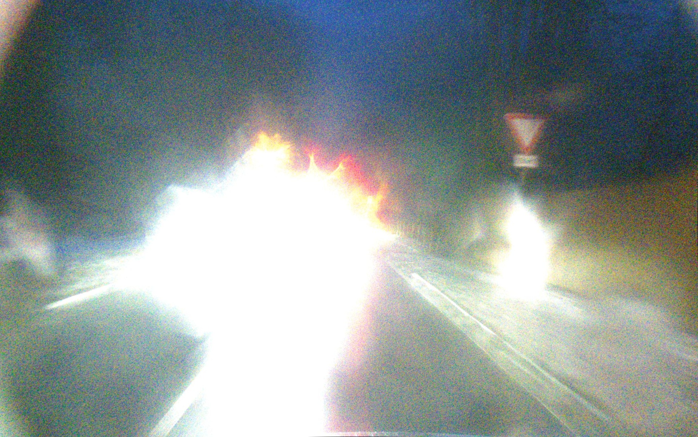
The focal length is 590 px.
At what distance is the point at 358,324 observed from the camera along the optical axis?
8.33 m

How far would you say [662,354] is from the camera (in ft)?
20.3

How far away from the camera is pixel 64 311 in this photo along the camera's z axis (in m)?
9.34

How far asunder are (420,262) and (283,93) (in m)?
22.9

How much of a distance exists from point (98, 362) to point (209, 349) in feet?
3.87

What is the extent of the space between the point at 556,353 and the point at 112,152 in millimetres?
43049

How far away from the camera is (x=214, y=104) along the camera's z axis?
122 feet

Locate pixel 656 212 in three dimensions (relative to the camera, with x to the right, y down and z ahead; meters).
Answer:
(4.52, -0.04, 8.79)

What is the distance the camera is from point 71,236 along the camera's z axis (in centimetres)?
2620

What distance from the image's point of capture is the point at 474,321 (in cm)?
832

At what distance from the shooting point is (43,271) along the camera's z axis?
11.9 metres

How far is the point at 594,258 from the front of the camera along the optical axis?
35.4 feet

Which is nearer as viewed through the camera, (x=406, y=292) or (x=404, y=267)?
(x=406, y=292)

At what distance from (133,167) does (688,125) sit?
131 ft

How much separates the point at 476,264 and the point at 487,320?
8.56 m

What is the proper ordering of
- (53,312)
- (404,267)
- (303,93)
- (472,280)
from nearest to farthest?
(53,312)
(472,280)
(404,267)
(303,93)

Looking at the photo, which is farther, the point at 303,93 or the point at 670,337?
the point at 303,93

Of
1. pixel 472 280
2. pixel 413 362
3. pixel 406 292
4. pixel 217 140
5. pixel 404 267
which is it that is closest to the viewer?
pixel 413 362

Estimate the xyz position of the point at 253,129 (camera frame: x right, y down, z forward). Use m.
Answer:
(-7.36, -5.93, 42.72)

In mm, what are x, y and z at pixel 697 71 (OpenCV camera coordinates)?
(15067, -6017, 25839)

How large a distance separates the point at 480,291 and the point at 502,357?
15.7ft

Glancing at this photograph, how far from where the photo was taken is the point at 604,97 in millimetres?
17978

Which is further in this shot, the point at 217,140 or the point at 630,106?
the point at 217,140
